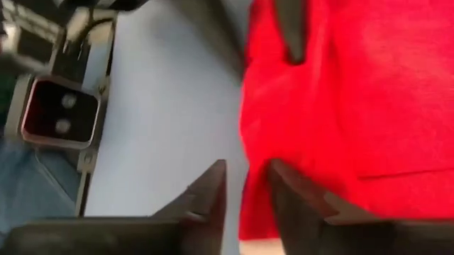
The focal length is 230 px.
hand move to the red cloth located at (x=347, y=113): Right 0.046 metres, then up 0.024 metres, then forward 0.007 metres
